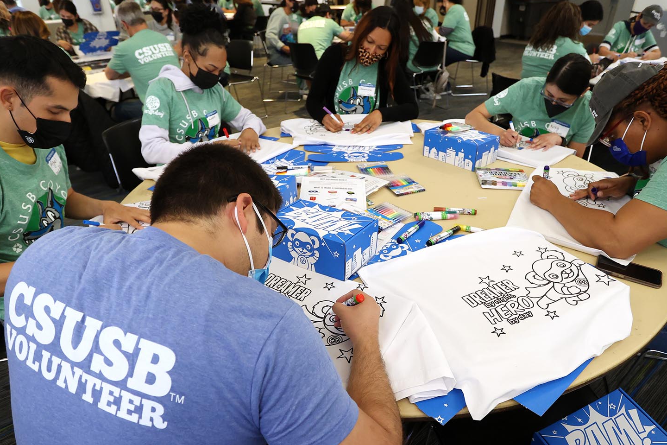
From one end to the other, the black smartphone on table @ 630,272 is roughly 0.13 meters.
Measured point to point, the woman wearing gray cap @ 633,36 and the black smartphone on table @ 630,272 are 3.50 meters apart.
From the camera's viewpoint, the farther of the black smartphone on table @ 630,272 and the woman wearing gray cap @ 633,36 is the woman wearing gray cap.
